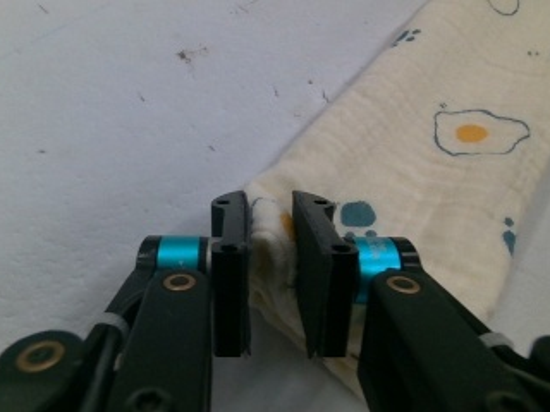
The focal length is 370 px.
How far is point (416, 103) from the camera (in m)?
0.150
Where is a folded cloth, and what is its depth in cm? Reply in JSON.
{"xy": [416, 162], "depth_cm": 13.2}
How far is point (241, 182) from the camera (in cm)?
12.6
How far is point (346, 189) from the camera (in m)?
0.117
